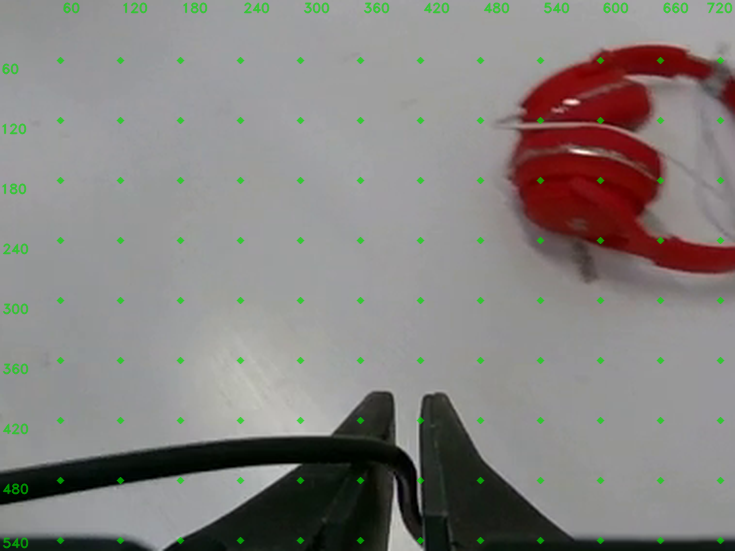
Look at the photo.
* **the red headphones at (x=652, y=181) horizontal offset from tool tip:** 13.1 cm right
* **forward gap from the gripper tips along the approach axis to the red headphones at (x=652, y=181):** 26.6 cm
